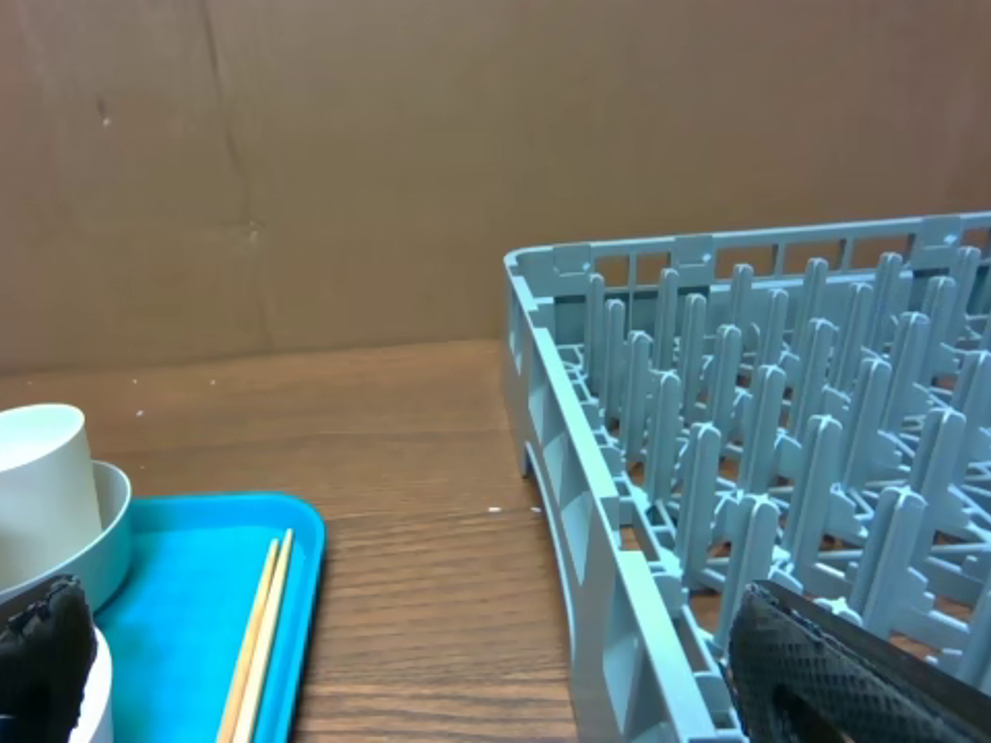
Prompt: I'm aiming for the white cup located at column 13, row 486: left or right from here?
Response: Left

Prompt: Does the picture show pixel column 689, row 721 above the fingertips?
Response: No

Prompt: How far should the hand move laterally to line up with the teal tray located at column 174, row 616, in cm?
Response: Left 12.2 cm

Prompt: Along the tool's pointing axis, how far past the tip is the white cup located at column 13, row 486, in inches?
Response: 7.6 in

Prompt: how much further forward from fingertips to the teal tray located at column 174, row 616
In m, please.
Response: 0.187 m

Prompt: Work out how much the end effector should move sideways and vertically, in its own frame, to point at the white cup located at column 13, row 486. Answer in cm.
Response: Left 19.1 cm and down 11.2 cm

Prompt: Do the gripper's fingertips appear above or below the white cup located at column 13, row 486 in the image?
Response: Below

